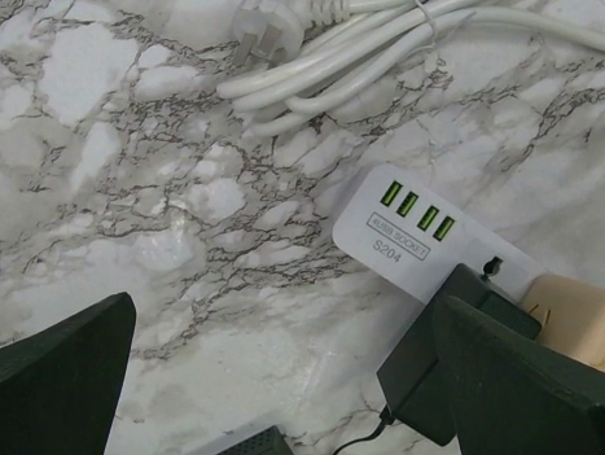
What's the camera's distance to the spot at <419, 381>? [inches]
8.6 inches
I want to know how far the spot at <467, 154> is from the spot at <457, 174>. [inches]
0.4 inches
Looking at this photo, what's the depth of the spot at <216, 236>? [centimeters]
28.2 centimeters
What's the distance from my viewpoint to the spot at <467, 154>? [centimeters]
27.3 centimeters
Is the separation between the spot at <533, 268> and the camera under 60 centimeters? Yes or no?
yes
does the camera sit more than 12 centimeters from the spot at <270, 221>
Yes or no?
yes
